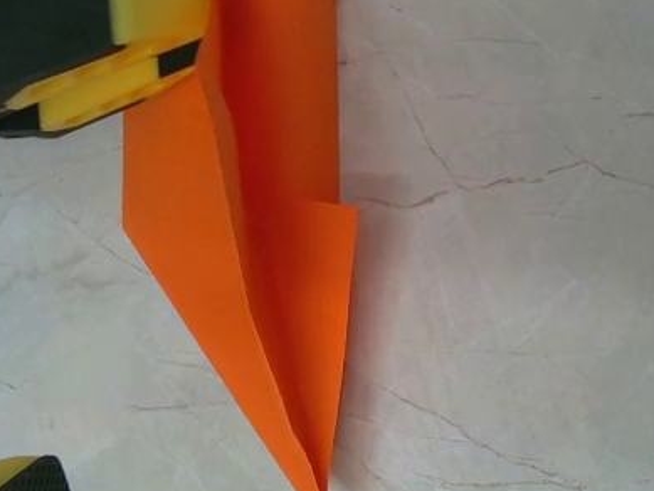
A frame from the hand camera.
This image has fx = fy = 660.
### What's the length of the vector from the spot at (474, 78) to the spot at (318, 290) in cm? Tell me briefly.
They're about 7.7 cm apart.

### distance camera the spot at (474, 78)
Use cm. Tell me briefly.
Around 18.9 cm.

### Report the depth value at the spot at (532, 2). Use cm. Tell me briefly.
Close to 18.1 cm.

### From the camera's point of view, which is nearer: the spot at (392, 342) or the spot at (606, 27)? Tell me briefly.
The spot at (606, 27) is closest.

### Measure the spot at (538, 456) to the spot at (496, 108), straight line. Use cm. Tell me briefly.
~9.7 cm

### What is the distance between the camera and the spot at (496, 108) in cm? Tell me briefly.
Looks like 18.5 cm.

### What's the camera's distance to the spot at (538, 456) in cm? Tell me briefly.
It's roughly 17.5 cm from the lens.

